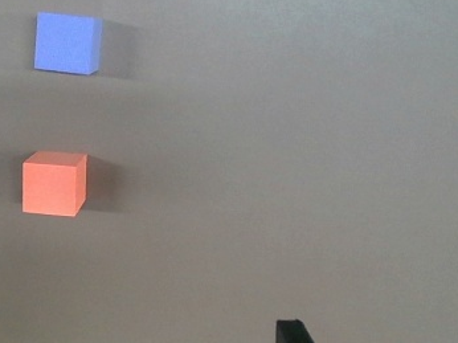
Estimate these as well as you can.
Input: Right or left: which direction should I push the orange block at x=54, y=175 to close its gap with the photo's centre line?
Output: right
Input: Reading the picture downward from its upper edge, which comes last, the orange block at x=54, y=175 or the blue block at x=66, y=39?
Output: the orange block
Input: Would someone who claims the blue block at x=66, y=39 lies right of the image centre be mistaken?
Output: yes
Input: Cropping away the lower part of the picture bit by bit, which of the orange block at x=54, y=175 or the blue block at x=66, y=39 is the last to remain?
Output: the blue block
